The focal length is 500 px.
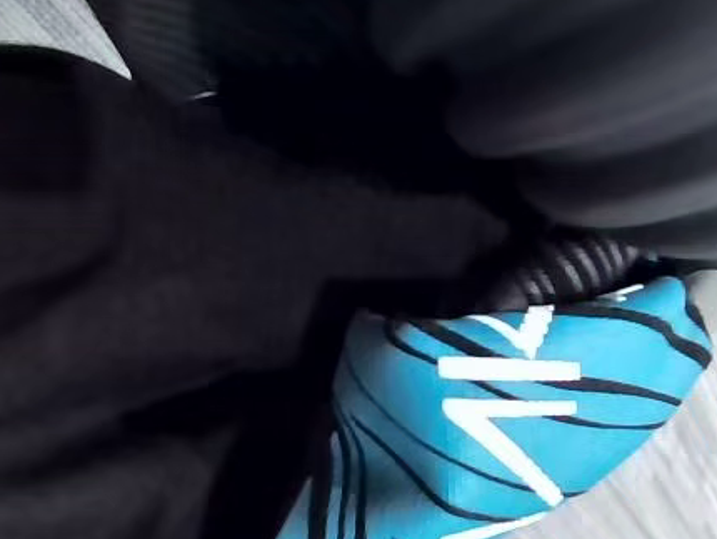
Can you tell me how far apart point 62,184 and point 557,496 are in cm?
7.7

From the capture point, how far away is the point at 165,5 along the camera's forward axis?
2.74 inches

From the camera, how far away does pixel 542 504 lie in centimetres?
6.2

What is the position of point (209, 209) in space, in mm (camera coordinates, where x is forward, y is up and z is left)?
(77, 8, 21)

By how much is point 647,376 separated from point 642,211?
0.023m

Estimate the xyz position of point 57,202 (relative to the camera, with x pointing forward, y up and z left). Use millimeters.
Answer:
(73, 8, 38)

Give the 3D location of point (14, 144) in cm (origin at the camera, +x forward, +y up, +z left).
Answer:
(7.4, 1.5, 4.3)

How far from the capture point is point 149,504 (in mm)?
95

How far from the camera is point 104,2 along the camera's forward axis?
0.237 feet

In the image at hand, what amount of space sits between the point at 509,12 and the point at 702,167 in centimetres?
2.2

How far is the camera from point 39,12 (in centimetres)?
60.4

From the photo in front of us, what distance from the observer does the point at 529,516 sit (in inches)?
2.50

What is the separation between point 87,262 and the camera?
73 mm

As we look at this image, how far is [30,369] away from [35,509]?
41 millimetres

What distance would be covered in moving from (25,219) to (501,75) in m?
0.061

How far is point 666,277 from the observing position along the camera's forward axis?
6.4 cm

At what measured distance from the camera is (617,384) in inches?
2.22
